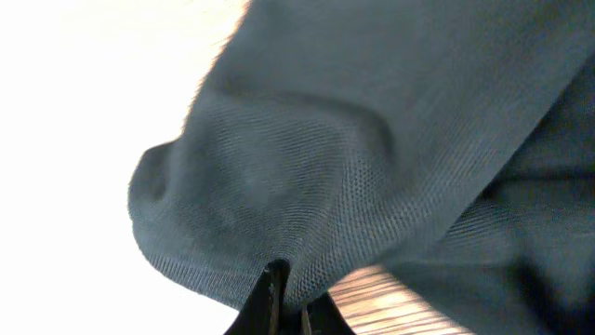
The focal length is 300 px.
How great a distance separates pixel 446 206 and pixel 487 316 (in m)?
0.034

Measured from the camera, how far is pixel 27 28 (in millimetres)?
136

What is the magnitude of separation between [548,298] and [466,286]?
0.020 metres

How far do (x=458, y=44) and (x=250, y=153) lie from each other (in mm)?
73

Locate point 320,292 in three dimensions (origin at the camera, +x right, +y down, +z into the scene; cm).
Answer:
(0.6, 3.0, 7.1)

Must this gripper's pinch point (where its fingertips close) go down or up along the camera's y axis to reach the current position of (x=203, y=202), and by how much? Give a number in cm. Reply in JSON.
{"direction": "up", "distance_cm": 2.3}

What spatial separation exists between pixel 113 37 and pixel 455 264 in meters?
0.152

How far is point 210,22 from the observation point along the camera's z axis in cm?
11.6

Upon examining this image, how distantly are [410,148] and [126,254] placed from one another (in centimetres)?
11.0

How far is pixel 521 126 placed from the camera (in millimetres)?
81

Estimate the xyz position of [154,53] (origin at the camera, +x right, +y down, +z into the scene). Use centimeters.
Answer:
(-5.6, -4.5, 12.0)

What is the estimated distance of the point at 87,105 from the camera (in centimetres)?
12.6

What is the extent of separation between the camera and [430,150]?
84 millimetres

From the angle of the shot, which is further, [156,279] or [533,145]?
[156,279]

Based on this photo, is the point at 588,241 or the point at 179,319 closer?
the point at 588,241

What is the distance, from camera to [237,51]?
0.108m

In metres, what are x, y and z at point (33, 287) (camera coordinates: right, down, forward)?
(-0.109, 0.050, 0.125)

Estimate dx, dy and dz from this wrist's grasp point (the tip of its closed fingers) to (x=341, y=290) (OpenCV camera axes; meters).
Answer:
(0.016, 0.006, 0.004)

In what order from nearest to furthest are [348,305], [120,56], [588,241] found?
[588,241]
[348,305]
[120,56]

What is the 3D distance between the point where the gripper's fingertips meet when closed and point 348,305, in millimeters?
21

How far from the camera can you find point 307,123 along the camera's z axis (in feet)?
0.316

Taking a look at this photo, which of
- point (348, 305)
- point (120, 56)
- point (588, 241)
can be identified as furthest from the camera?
point (120, 56)

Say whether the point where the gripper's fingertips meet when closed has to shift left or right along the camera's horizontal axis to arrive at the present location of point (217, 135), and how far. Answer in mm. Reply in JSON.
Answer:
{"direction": "left", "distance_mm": 27}

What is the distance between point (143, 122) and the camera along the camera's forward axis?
0.119 metres

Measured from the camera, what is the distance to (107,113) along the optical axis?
0.404 ft

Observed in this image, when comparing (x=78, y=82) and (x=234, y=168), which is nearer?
(x=234, y=168)

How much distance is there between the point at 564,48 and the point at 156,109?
0.133 meters
